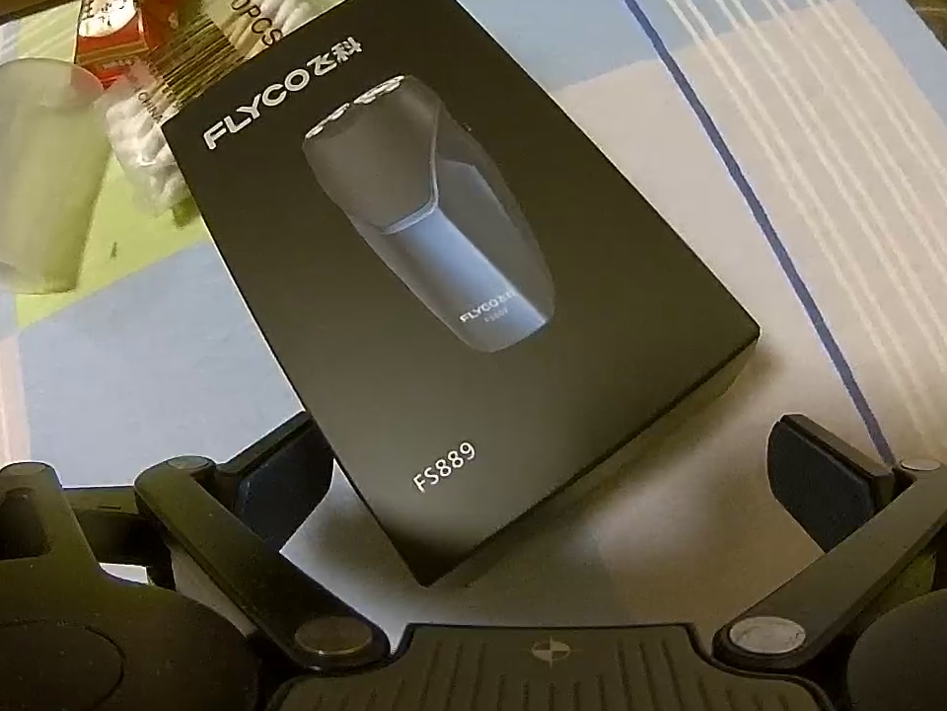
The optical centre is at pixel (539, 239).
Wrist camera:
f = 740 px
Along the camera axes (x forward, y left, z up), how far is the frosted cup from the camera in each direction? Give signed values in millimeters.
(188, 167, 22)

